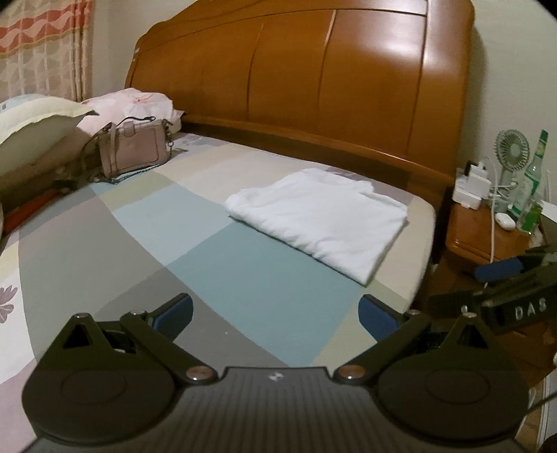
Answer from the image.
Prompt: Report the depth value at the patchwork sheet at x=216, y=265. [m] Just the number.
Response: 0.351

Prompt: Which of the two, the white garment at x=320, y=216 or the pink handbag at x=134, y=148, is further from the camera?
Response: pink handbag

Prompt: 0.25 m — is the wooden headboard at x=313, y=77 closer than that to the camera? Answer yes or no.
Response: no

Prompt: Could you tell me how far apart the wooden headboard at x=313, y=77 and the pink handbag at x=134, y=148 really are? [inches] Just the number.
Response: 21.0

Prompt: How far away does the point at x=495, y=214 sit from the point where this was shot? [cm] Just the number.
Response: 42.4

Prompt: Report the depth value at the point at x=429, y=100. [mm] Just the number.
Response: 449

